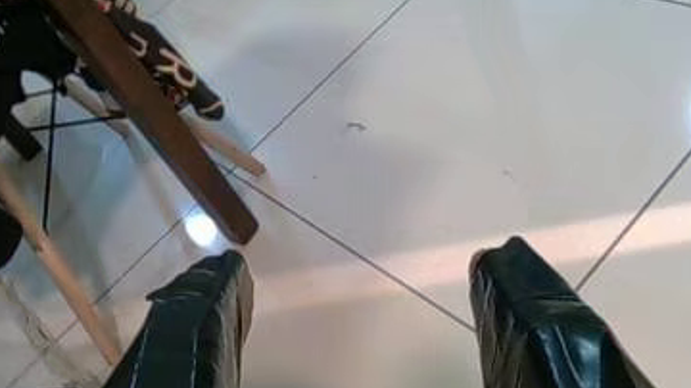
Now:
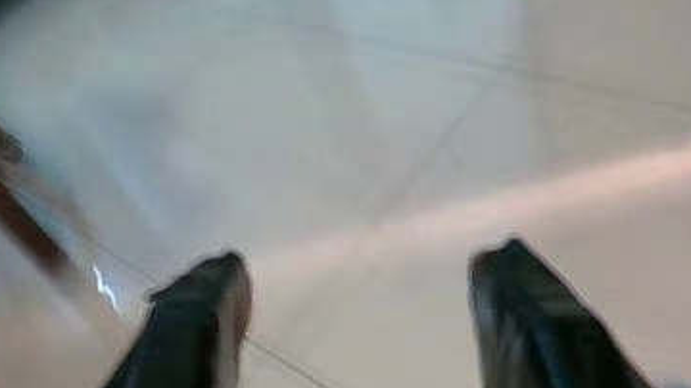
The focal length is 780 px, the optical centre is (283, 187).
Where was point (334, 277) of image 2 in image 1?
[589, 271]
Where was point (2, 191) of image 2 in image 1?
[199, 152]
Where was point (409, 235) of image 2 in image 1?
[684, 227]
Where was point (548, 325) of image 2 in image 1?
on the gripper
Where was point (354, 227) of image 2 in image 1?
[608, 212]
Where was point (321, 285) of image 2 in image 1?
[573, 279]
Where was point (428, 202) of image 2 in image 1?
out of view
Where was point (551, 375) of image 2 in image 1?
on the gripper
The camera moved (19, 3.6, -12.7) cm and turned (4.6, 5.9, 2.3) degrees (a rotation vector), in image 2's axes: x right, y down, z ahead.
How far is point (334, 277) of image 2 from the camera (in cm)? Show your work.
In image 1: (589, 271)
Lens distortion: small
Without the rotation = (589, 271) rotated by (-4.6, -5.9, -2.3) degrees = (507, 321)
Parallax in x = 507 − 334 = 173 px
Pixels from centre = 507 − 283 = 224 px
Depth = (focal length × move right − pixels from centre × move ahead) ÷ parallax = (780 × 19 − 224 × (-12.7)) ÷ 173 = (14820 − (-2844.8)) ÷ 173 = 17664.8 ÷ 173 = 102.1 cm
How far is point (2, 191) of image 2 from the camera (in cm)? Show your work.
In image 1: (199, 152)
Lens distortion: small
Without the rotation = (199, 152) rotated by (-4.6, -5.9, -2.3) degrees = (116, 220)
Parallax in x = 116 − 2 = 114 px
Pixels from centre = 116 − 283 = -167 px
Depth = (focal length × move right − pixels from centre × move ahead) ÷ parallax = (780 × 19 − (-167) × (-12.7)) ÷ 114 = (14820 − 2120.9) ÷ 114 = 12699.1 ÷ 114 = 111.4 cm
